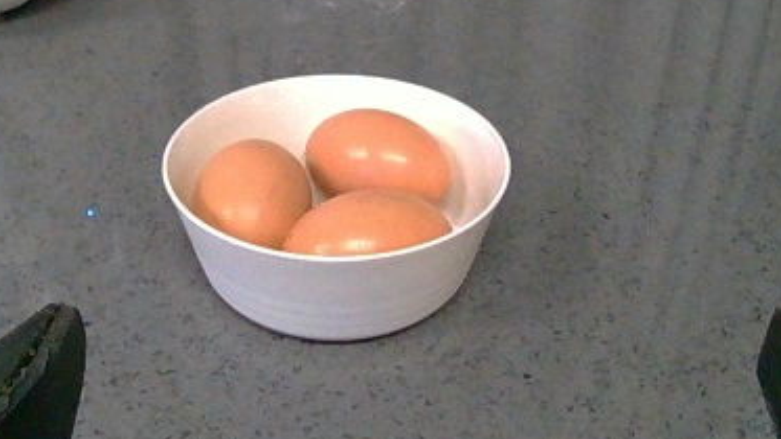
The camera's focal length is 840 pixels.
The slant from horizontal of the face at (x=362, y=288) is 74 deg.
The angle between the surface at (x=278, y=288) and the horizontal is 74 deg.
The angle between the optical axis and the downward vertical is 54 deg.
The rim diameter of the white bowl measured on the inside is 110 mm.
